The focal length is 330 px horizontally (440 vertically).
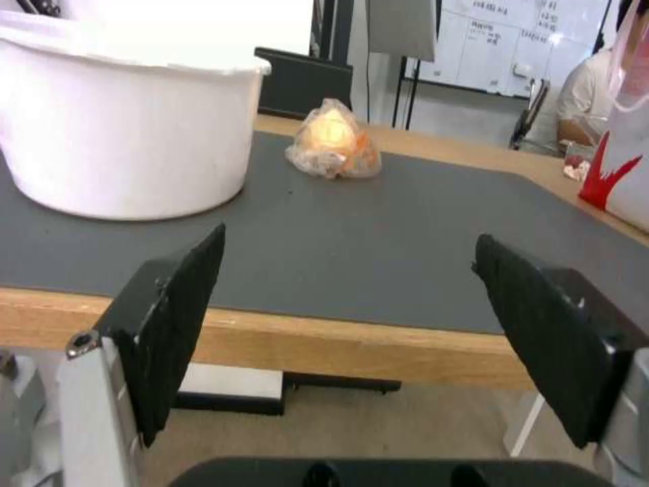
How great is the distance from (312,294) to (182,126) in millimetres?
121

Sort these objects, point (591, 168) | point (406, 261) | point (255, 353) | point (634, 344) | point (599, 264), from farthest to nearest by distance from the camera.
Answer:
point (591, 168), point (599, 264), point (406, 261), point (255, 353), point (634, 344)

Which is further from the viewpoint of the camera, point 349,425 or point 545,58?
point 545,58

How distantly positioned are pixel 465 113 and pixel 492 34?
0.528m

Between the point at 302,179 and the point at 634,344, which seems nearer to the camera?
the point at 634,344

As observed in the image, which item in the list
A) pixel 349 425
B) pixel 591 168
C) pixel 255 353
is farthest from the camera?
pixel 349 425

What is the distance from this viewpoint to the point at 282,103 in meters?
0.668

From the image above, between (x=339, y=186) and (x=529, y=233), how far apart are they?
0.214 m

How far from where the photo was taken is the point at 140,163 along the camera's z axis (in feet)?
0.706

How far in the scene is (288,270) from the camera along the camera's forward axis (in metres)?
0.231

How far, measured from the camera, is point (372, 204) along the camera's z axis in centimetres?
35.3

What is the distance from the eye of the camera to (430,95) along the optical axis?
2.941 meters

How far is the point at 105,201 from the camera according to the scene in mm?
222

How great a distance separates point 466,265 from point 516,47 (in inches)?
122.69

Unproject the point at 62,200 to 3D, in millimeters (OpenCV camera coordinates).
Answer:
(-181, -23, 223)

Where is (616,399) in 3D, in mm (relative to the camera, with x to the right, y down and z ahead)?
(67, 27, 75)

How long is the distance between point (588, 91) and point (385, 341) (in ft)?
7.333

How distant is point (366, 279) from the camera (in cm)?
23.8

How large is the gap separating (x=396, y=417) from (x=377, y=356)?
3.558 feet

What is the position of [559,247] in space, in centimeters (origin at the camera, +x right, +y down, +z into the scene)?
(24.4, 0.1, 33.7)

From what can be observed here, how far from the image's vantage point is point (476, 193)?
0.447m

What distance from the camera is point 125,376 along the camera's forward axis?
0.074m

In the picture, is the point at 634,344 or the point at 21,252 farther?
the point at 21,252
